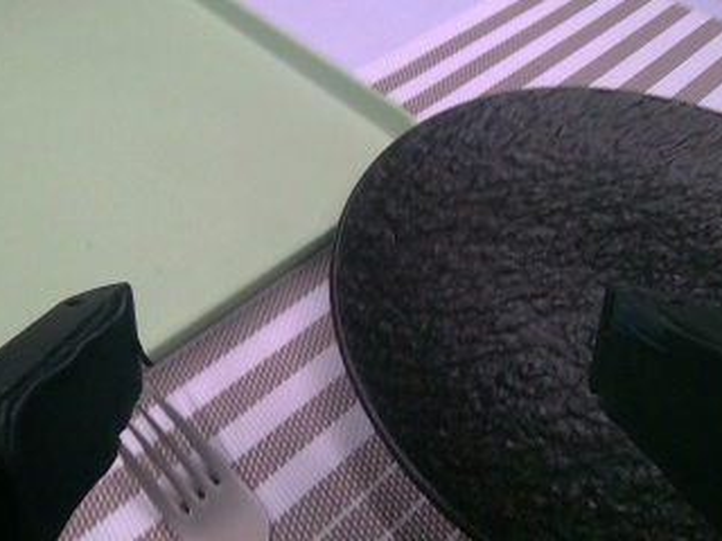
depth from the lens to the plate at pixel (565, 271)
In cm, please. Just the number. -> 19.3
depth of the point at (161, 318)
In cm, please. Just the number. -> 18.3
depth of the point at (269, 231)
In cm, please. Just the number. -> 20.9
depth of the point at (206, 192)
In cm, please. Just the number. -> 22.1
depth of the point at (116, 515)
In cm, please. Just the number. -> 14.6
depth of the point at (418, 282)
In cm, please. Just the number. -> 18.1
